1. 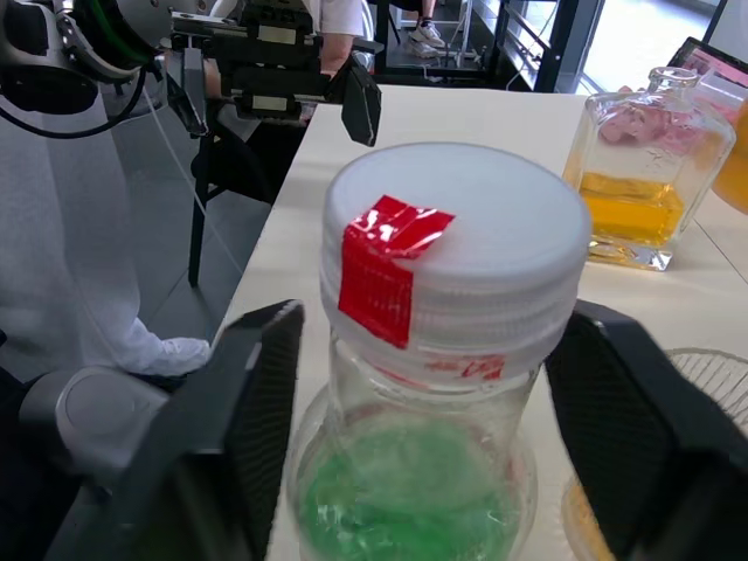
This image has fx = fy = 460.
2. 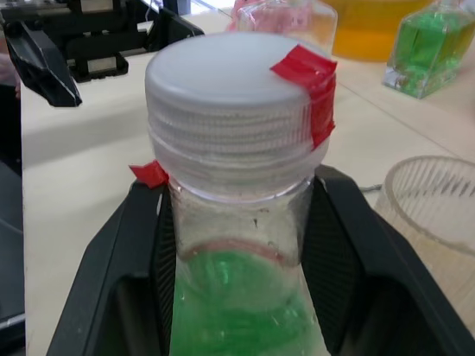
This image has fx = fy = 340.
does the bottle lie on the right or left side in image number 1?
right
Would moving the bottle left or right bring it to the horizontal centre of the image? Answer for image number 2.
left
